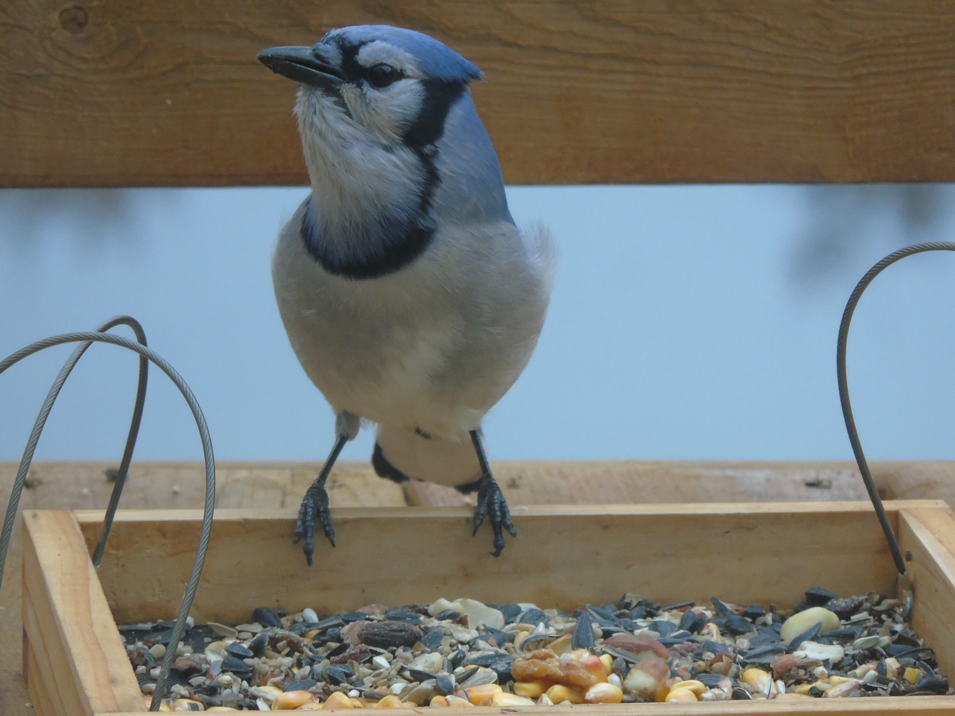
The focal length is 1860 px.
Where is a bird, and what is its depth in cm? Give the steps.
Position in the image: (407, 263)
Endpoints: (376, 26), (494, 553)
Size in the image = √((494 - 376)² + (553 - 26)²) = 540 px
Physical size ≈ 16.0 cm
Depth = focal length × physical size / size in the image = 1860 × 16.0 / 540 = 55.1 cm
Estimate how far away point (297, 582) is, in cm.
56.2
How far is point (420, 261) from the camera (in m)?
0.545
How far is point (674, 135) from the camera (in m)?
0.691
